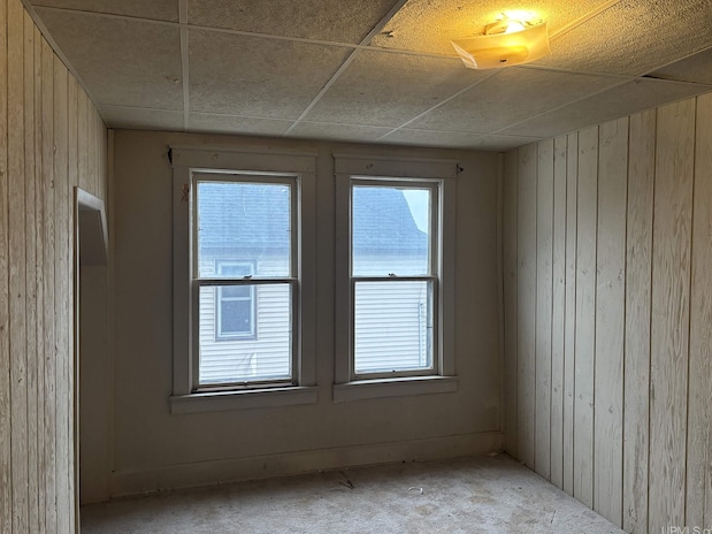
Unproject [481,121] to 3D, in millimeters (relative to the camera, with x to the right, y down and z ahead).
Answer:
(711, -824, 3110)

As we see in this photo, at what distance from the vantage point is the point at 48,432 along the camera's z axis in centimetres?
191

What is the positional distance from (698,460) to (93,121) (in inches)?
133

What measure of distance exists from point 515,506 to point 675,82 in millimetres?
2450

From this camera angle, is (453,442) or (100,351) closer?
(100,351)

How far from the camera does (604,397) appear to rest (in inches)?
124

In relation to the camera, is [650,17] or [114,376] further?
[114,376]

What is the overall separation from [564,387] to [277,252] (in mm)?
2079

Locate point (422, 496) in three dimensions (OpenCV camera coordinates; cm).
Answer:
(42, 143, 343)

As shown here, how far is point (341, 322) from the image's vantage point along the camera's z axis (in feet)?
12.6

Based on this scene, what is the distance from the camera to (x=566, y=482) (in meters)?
3.48

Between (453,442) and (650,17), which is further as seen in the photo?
(453,442)

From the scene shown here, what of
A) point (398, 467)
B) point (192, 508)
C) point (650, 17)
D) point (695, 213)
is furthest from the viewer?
point (398, 467)

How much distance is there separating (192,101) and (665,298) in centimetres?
256

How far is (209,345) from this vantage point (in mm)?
3669

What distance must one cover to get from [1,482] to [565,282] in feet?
10.1

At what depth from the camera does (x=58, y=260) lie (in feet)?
6.69

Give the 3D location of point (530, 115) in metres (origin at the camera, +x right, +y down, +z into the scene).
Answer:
(0.94, -0.82, 2.96)

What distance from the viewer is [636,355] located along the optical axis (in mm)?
2921

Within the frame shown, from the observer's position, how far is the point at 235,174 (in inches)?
144

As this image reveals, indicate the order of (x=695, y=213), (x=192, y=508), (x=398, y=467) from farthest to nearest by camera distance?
1. (x=398, y=467)
2. (x=192, y=508)
3. (x=695, y=213)

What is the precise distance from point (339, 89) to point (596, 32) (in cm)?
111

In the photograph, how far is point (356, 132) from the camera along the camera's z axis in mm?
3463
